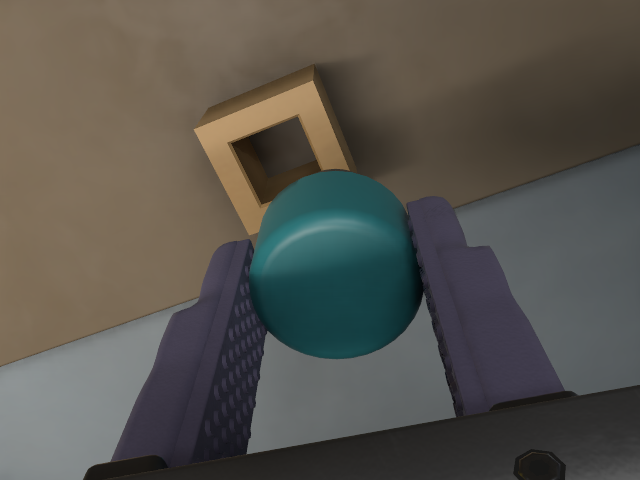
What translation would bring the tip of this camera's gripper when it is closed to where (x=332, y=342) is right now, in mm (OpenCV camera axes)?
(-1, 22, -12)

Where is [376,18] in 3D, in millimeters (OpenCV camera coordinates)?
(22, -86, 223)

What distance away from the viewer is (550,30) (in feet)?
0.736

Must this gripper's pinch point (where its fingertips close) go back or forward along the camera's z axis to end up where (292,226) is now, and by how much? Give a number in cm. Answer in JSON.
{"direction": "back", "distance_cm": 2.5}

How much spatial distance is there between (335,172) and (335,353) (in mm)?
45

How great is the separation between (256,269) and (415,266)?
0.036 m

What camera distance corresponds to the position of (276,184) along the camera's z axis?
0.243m

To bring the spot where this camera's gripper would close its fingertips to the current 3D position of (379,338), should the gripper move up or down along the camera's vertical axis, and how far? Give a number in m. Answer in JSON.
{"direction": "down", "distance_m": 0.021}

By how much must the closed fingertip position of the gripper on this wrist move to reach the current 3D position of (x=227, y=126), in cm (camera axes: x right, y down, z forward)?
(-3.9, -4.5, 6.1)

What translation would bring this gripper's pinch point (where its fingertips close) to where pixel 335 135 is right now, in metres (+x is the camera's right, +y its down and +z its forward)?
(0.002, -0.042, 0.062)

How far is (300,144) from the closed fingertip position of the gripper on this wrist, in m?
0.105

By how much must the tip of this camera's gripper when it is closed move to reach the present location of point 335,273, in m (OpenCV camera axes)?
(-0.001, 0.004, -0.021)

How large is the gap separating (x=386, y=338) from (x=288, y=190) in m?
0.044

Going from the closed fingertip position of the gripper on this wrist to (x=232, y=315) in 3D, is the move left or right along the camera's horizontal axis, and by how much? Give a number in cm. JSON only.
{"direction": "left", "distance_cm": 2.3}

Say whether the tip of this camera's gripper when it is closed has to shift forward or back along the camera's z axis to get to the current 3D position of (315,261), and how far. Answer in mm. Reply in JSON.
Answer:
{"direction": "back", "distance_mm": 23}

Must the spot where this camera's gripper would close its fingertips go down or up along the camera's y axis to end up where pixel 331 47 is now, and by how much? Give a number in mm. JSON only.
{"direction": "up", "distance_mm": 80}

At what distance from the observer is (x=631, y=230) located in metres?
0.275

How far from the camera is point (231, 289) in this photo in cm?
12.9

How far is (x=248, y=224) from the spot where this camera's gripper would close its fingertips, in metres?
0.087

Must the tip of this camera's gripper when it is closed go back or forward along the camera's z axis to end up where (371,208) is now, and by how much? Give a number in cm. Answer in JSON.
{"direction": "back", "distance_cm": 2.2}
